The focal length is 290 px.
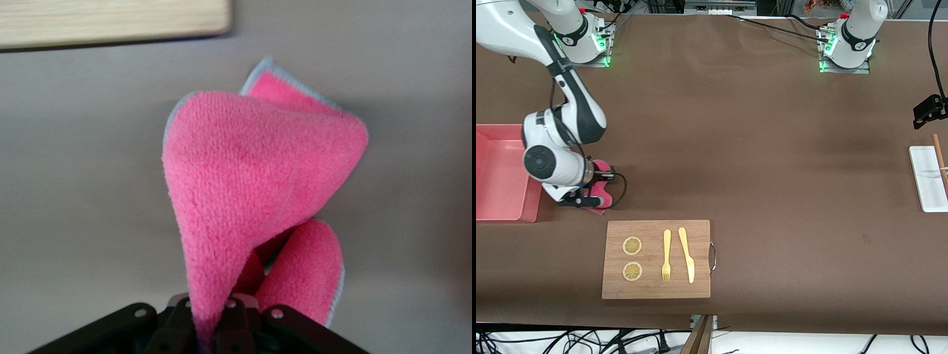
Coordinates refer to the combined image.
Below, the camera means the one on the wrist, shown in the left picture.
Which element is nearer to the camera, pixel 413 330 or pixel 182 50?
pixel 182 50

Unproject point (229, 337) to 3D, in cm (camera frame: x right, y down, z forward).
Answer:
(-0.3, 5.0, 8.9)

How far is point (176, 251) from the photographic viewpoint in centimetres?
23.2

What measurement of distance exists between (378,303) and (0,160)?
1.065 feet

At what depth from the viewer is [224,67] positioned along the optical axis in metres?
0.18

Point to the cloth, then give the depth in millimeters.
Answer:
[251, 169], 133 millimeters

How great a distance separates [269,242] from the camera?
195 mm

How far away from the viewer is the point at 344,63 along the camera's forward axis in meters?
0.18

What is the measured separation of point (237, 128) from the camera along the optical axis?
5.56 inches

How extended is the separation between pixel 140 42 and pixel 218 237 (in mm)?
135

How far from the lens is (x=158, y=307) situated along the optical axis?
0.828 ft

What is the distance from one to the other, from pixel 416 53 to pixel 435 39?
13 mm

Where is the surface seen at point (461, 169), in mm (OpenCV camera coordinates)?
(162, -6, 205)

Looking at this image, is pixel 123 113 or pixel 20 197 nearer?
pixel 123 113

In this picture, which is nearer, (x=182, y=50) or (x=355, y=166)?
(x=182, y=50)

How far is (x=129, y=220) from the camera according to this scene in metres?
0.22

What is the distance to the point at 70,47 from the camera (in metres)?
0.18

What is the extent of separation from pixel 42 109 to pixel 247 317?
19.1 cm
